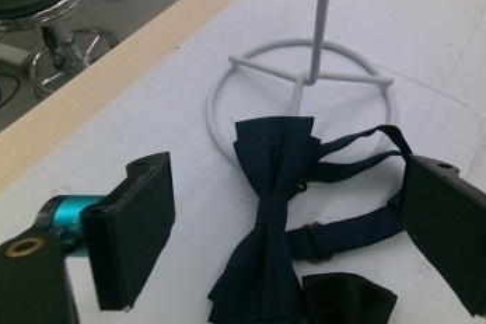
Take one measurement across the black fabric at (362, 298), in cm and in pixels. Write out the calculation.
True size ~ 4.6 cm
Endpoints: (306, 298), (395, 298)
Size in pixels = 395 - 306 = 89 px
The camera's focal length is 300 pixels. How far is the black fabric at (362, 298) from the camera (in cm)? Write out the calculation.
Depth = focal length * true size / size in pixels = 300 * 4.6 / 89 = 15.5 cm
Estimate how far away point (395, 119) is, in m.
0.21
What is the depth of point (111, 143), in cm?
21.7
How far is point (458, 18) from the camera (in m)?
0.27
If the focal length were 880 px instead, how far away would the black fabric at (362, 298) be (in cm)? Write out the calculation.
Depth = focal length * true size / size in pixels = 880 * 4.6 / 89 = 45.5 cm
